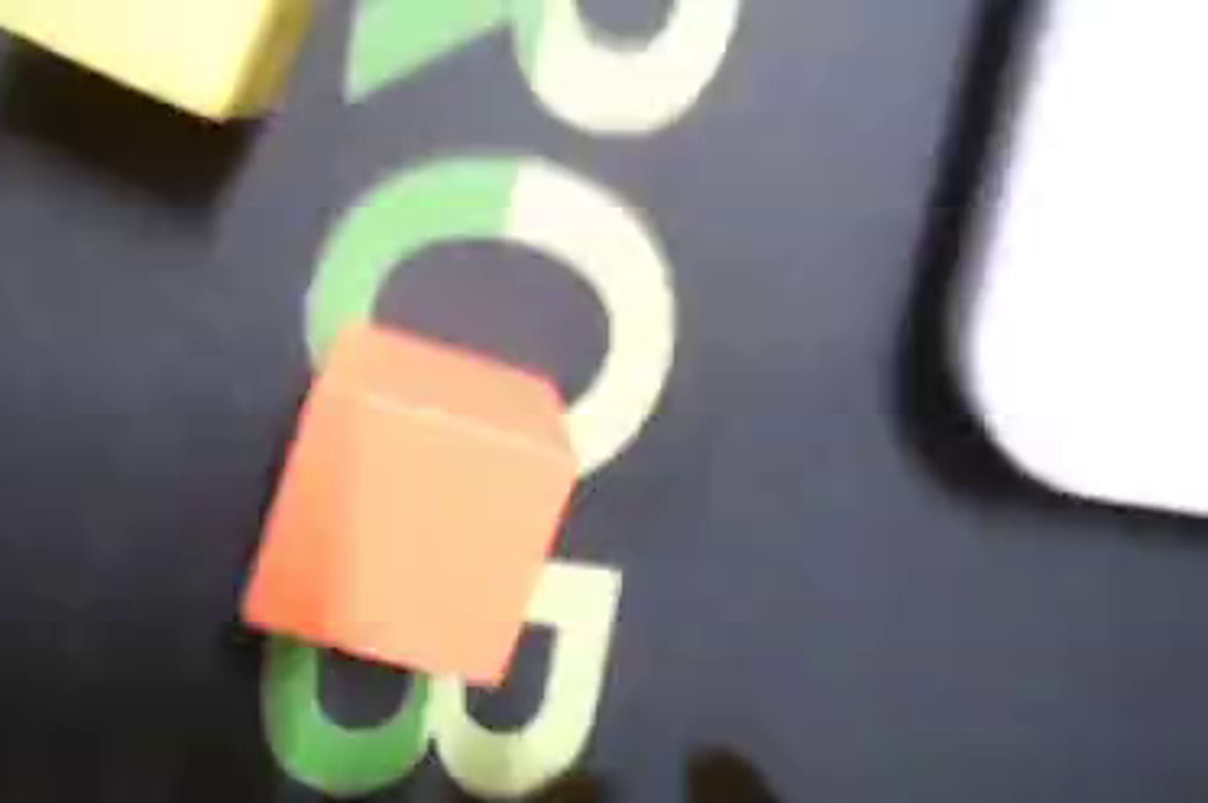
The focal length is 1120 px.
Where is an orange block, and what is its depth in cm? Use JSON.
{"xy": [425, 487], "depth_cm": 10.2}
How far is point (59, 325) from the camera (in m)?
0.12
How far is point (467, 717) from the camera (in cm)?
13.5
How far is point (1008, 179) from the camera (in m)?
0.11
